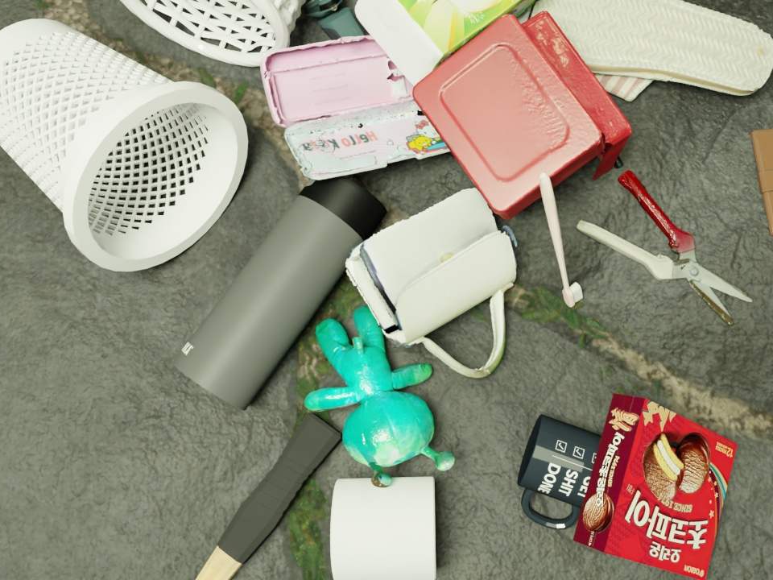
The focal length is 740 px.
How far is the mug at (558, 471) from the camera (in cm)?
70.9
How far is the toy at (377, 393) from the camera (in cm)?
70.8
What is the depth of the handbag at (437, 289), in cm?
72.2
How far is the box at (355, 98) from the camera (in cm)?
75.7
